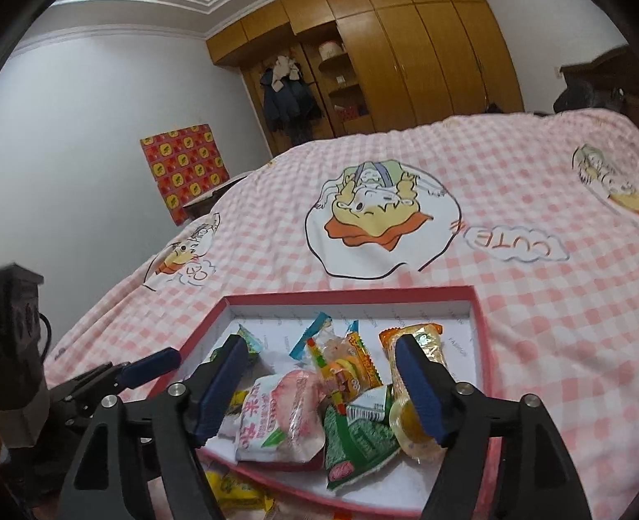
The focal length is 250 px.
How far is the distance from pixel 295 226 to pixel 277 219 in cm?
5.9

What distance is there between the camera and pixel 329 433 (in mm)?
128

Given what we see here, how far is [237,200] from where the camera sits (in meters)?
0.68

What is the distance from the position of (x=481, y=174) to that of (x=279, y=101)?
277.5 cm

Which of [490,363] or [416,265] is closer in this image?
[490,363]

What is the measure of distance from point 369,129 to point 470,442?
2.75 m

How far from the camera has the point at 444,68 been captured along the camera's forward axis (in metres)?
1.64

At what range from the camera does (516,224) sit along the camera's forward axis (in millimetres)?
267

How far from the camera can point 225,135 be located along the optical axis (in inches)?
94.41

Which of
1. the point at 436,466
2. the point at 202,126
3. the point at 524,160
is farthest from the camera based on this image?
the point at 202,126

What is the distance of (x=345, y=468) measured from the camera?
10.6cm

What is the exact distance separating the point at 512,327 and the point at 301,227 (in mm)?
361

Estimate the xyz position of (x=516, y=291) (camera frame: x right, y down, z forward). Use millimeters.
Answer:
(187, 28, 187)

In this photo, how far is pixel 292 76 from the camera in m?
2.36

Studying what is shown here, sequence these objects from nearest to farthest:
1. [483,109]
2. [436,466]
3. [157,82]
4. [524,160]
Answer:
[436,466] → [524,160] → [157,82] → [483,109]

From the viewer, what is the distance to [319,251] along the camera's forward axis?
37.0cm

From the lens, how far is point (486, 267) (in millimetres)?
230

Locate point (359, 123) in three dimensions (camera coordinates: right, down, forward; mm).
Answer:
(420, -1437, 2390)

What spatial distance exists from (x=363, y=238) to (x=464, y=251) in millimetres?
136

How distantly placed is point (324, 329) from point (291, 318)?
0.243 ft

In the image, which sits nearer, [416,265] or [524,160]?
[416,265]

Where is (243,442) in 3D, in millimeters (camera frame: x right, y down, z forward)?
(-50, 117, 128)
